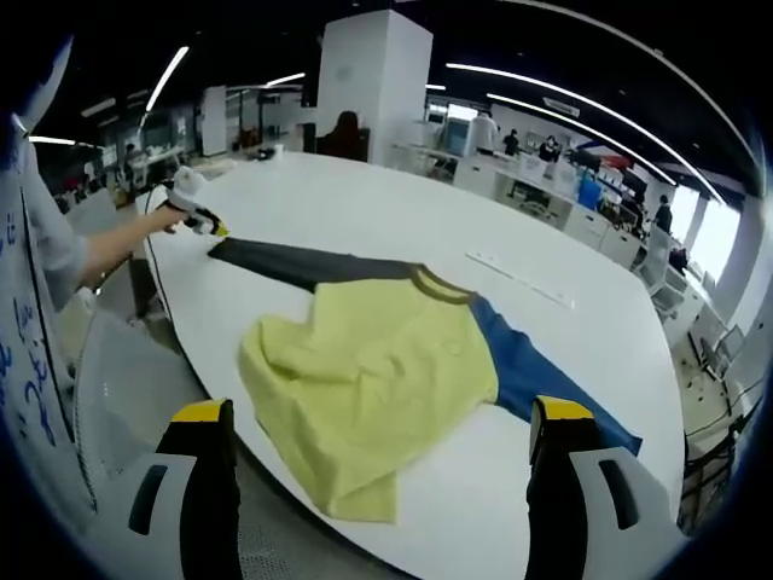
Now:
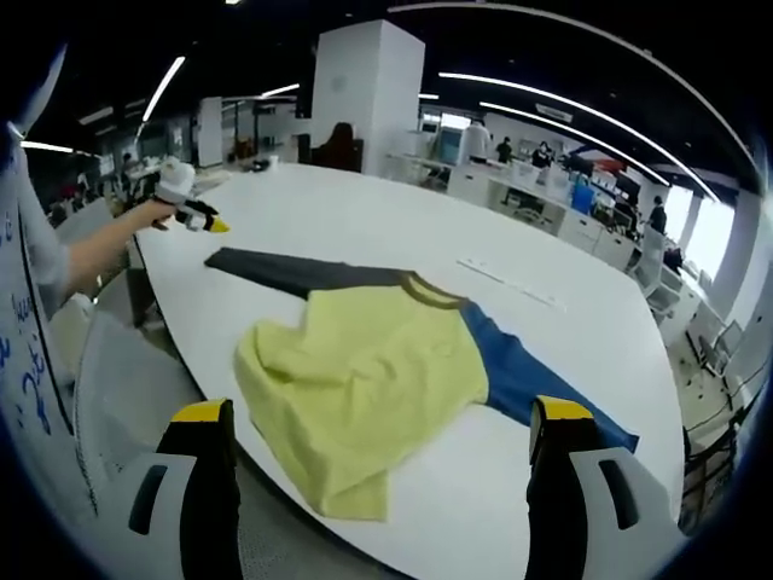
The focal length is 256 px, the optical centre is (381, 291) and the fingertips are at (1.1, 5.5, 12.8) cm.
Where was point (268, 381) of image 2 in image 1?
[274, 378]
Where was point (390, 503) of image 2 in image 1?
[399, 505]
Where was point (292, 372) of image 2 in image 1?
[299, 369]
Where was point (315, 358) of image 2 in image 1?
[322, 355]
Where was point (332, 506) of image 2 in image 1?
[340, 508]
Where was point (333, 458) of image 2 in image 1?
[342, 459]
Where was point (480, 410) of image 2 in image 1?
[490, 409]
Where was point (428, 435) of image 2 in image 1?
[437, 435]
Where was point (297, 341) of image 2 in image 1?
[304, 336]
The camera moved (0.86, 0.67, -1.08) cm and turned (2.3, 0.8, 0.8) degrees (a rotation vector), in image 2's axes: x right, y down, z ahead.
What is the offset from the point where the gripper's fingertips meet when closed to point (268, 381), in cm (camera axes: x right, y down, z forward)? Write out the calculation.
In image 1: (274, 378)
Lens distortion: too large to triangulate
Estimated depth ≈ 28.9 cm
Right of the camera ≈ -14.4 cm
Down from the camera ≈ 11.4 cm
Offset = (right, down, depth) − fingertips = (-14.4, 11.4, 28.9) − (1.1, 5.5, 12.8) = (-15.5, 5.9, 16.1) cm
Between the fingers? no
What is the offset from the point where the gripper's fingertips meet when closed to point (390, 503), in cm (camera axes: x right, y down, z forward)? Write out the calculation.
In image 1: (399, 505)
Lens distortion: too large to triangulate
Estimated depth ≈ 19.2 cm
Right of the camera ≈ 0.9 cm
Down from the camera ≈ 21.5 cm
Offset = (right, down, depth) − fingertips = (0.9, 21.5, 19.2) − (1.1, 5.5, 12.8) = (-0.2, 16.0, 6.4) cm
Between the fingers? no
